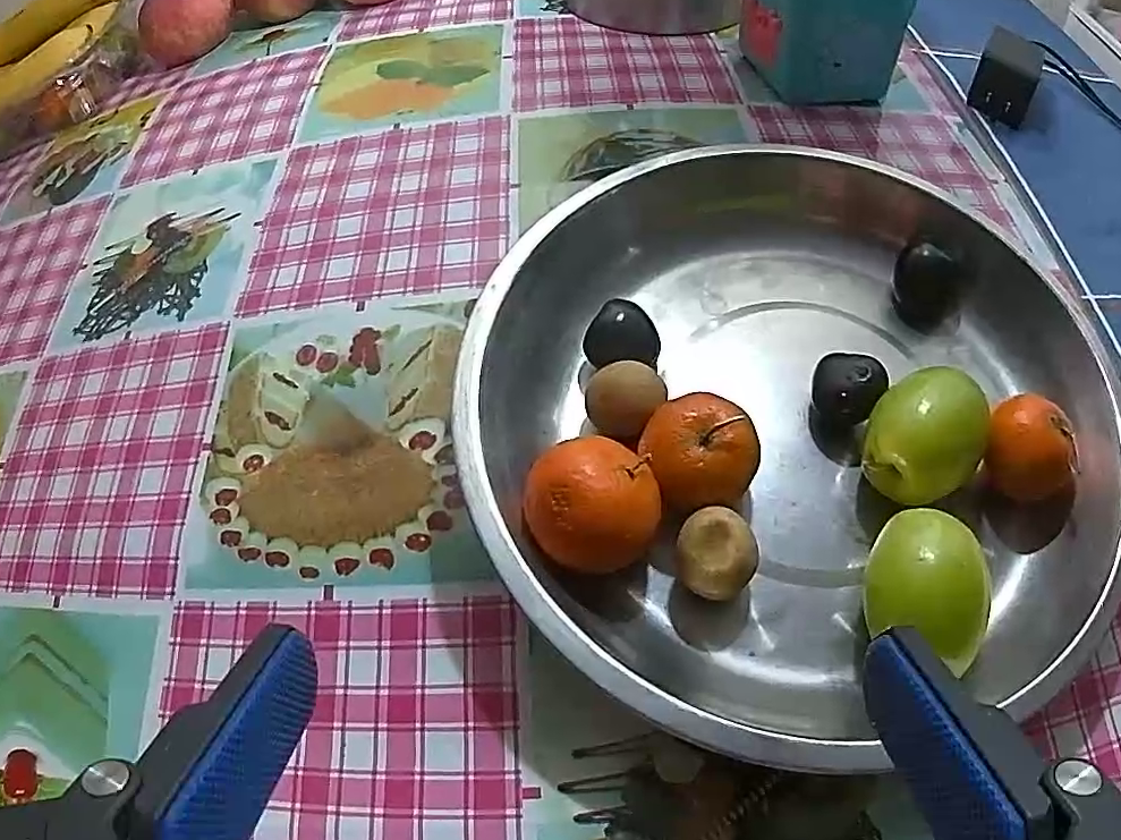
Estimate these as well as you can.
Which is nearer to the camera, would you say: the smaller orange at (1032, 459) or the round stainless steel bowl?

smaller orange

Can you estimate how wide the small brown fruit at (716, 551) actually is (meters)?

0.024

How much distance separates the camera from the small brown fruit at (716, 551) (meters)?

0.190

